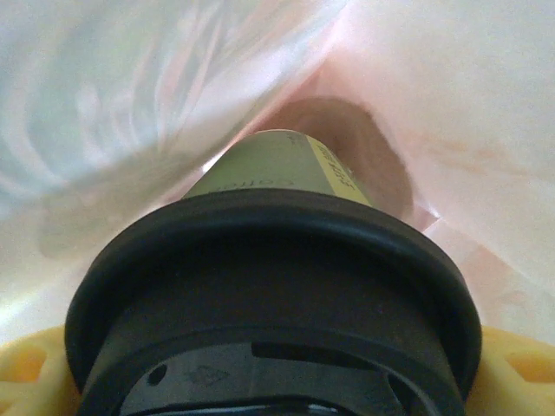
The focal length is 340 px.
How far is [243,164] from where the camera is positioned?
98 mm

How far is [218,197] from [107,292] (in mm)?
28

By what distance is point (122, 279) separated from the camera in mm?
62

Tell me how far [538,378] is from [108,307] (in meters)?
0.081

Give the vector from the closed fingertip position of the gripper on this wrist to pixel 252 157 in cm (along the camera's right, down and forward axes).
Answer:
(-0.9, -5.0, 1.2)

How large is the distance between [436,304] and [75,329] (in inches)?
2.76

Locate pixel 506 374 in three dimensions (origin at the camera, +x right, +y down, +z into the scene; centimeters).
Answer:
(4.2, 3.1, 6.2)

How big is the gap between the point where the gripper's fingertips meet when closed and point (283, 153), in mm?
53

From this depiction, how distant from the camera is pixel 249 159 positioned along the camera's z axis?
10.2 cm

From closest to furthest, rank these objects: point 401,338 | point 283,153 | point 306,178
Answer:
point 401,338 → point 306,178 → point 283,153

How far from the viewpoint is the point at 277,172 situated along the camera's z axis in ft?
0.278

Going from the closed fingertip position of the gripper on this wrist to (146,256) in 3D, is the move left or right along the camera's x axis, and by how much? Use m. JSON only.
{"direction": "left", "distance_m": 0.024}

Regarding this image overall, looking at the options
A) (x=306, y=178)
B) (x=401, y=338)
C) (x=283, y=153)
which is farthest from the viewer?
(x=283, y=153)

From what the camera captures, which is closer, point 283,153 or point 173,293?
point 173,293

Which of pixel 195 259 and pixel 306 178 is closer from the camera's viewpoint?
pixel 195 259

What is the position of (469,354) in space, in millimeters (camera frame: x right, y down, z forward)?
(38, 31, 69)

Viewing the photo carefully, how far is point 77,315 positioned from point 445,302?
0.228 feet

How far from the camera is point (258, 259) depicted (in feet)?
0.183

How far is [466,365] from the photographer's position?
0.070m

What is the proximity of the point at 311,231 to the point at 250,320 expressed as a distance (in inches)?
0.68

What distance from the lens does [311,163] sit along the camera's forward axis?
0.100 meters

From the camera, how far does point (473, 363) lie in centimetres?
6.9

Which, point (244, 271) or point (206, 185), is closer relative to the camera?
point (244, 271)

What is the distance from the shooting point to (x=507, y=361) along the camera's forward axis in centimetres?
6.6

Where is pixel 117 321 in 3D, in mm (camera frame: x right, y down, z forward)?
(-29, 21, 61)

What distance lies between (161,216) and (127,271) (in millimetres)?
12
